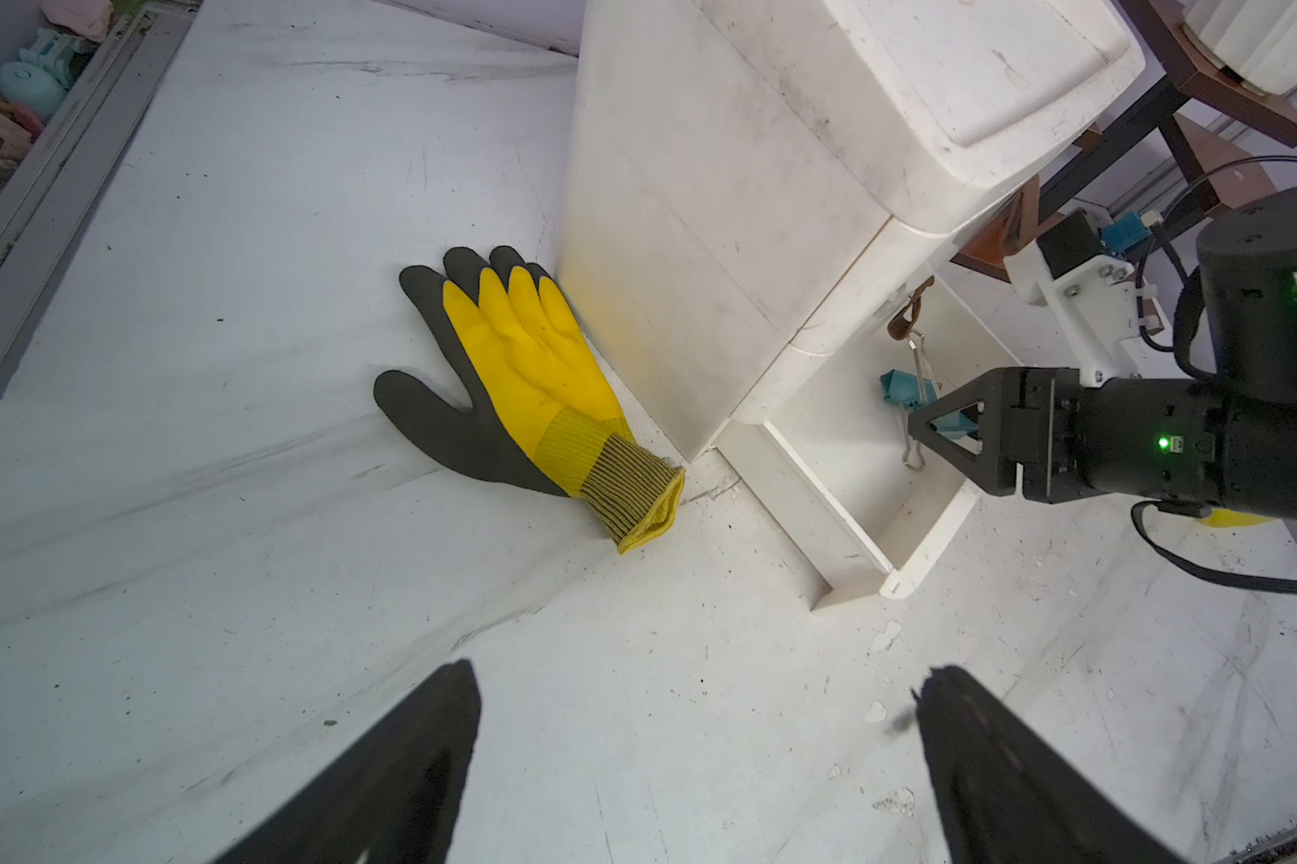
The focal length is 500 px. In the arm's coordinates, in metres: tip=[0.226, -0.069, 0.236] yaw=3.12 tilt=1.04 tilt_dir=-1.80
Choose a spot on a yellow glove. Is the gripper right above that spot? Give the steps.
Yellow glove: pixel (556, 406)
Going straight down, the gripper lands at: (573, 714)
Error right in the image ≈ -0.035 m
Error up in the image ≈ 0.158 m
Image right, in the arm's axes = (cos(yaw), sin(yaw)) = (cos(3.12), sin(3.12)) = (-1.000, 0.022)
Image up, in the arm's axes = (-sin(yaw), cos(yaw)) = (-0.022, -1.000)
Move = error right × image right + error up × image up = -0.035 × (-1.000, 0.022) + 0.158 × (-0.022, -1.000) = (0.032, -0.159) m
Target = tip + move = (0.226, -0.069) + (0.032, -0.159) = (0.258, -0.228) m
Distance to move = √(0.032² + (-0.159)²) = 0.162 m
Lined up (within 0.02 m)? 0.162 ≥ 0.02, so no
